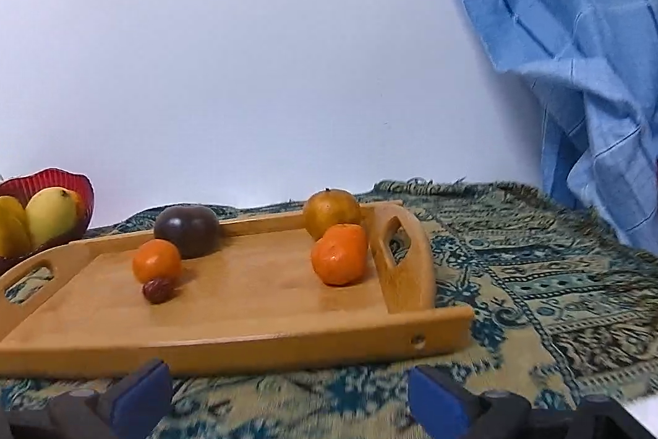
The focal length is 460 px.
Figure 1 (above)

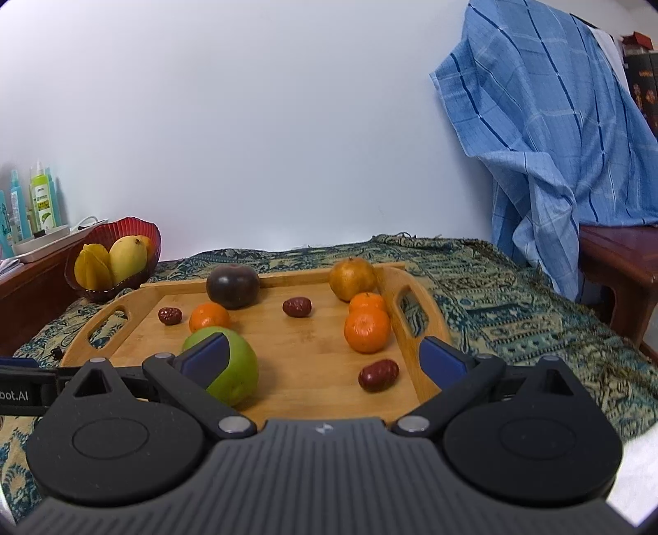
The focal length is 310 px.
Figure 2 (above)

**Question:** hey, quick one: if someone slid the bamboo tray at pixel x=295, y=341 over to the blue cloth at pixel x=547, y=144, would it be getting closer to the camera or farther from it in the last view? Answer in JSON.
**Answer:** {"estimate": "farther"}

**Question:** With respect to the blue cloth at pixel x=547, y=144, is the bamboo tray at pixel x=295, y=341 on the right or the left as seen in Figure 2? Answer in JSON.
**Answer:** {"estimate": "left"}

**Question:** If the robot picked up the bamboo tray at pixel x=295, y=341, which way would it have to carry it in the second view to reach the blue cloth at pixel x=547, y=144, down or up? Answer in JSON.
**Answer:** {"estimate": "up"}

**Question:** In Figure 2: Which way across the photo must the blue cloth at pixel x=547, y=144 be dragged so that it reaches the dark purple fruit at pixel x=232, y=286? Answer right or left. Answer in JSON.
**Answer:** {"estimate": "left"}

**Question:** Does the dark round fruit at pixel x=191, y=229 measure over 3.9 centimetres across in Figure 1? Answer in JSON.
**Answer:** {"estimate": true}

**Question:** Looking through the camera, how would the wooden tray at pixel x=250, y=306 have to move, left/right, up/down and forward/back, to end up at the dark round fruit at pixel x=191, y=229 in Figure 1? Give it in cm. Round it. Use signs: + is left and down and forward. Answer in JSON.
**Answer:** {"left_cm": 7, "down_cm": -6, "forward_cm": 11}

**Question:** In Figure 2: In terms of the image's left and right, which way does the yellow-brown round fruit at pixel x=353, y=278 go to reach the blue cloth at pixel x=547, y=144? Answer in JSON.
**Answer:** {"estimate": "right"}

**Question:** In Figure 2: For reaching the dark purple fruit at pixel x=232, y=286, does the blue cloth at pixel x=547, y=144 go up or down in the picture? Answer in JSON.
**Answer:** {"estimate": "down"}

